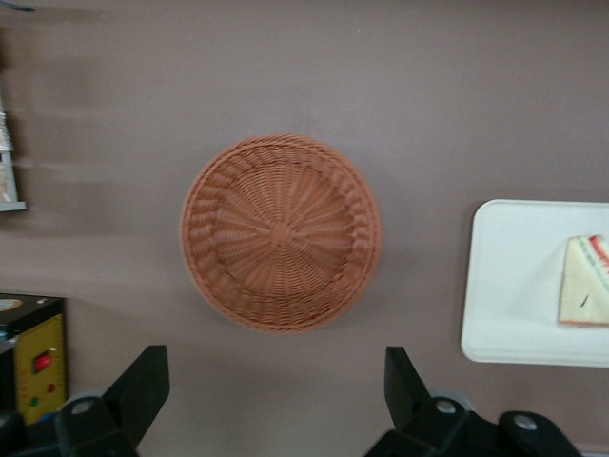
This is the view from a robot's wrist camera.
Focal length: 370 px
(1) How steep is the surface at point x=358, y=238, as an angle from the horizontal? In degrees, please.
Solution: 57
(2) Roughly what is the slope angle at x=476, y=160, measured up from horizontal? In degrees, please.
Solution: 0
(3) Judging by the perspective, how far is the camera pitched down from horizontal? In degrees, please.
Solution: 82
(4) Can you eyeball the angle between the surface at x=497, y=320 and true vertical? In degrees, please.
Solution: 89
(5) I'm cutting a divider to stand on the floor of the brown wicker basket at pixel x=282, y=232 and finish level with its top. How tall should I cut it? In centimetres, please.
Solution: 4.8
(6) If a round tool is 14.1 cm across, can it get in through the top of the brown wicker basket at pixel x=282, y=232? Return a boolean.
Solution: true
